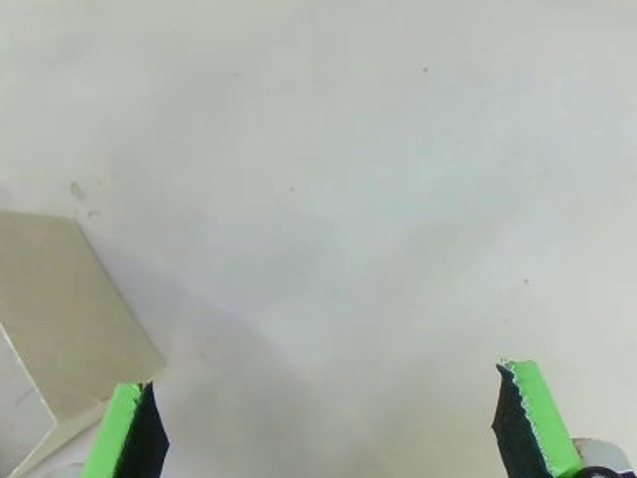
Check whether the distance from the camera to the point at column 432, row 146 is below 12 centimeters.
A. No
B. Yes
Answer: A.
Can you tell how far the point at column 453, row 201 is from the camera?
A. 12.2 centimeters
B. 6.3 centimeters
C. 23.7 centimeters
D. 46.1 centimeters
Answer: C.
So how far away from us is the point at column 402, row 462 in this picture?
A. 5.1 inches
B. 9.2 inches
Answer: B.
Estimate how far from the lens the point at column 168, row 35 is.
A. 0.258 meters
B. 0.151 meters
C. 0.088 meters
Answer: A.
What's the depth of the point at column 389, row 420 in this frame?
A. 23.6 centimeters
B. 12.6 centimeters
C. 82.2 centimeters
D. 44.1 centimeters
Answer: A.
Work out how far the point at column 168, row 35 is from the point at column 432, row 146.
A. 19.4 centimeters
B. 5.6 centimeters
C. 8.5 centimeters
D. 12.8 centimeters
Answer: D.
